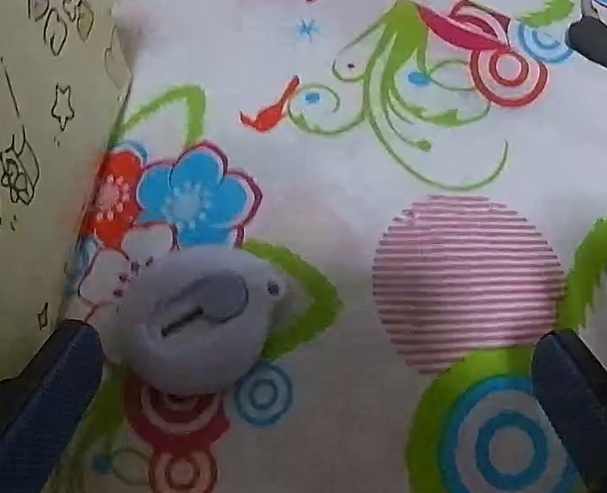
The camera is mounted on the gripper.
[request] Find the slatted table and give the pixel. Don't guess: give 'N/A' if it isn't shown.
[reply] N/A
[request] Does this frame include the table? Yes or no?
[reply] Yes
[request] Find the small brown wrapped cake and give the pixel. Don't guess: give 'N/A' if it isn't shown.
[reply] N/A
